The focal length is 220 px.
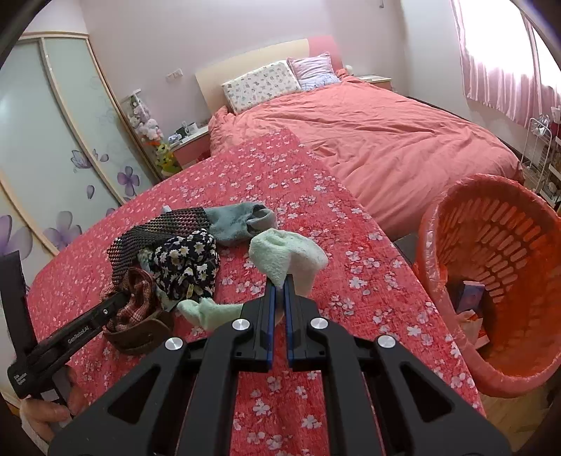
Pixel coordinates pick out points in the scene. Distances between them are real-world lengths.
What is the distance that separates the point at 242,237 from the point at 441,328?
0.19 m

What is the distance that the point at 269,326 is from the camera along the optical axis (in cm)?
8.0

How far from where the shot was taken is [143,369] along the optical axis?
0.157 feet

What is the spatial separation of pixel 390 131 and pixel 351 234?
866 mm

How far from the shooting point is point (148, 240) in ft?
0.71

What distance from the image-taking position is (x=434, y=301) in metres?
0.13

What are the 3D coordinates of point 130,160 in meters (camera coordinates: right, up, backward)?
(-1.403, 0.617, -1.560)

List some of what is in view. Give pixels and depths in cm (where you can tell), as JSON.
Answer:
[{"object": "bed", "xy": [316, 218], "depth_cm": 21.3}, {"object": "mint sock", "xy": [286, 256], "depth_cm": 12.0}, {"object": "orange basket", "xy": [498, 225]}]

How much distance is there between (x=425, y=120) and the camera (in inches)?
31.89

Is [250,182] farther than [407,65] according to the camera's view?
No

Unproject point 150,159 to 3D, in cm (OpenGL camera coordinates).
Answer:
(-137.9, 70.8, -187.9)

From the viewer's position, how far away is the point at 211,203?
0.941 ft

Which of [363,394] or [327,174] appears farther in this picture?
[327,174]

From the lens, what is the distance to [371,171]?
62.4 cm

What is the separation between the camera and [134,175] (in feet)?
5.22

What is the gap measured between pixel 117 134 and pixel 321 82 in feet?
6.33

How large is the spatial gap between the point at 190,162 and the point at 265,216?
73.51 inches

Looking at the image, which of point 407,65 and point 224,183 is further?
point 407,65
